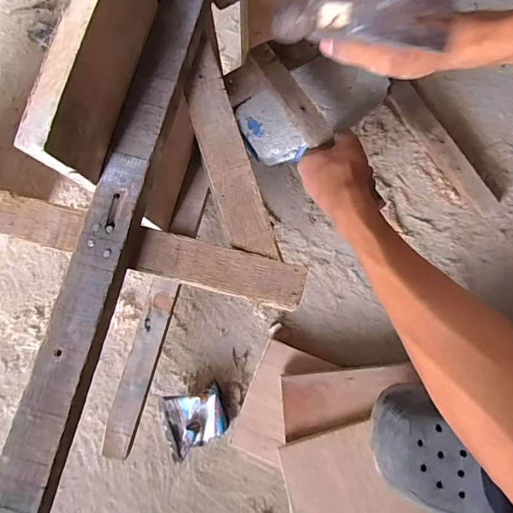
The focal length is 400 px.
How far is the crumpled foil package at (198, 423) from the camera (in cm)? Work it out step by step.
Edge pixels: (164, 397), (181, 462)
Physical size ≈ 7.9 cm
Size in pixels = √((181 - 164)² + (462 - 397)²) = 67 px
Depth = focal length · physical size / size in pixels = 400 · 7.9 / 67 = 47.2 cm
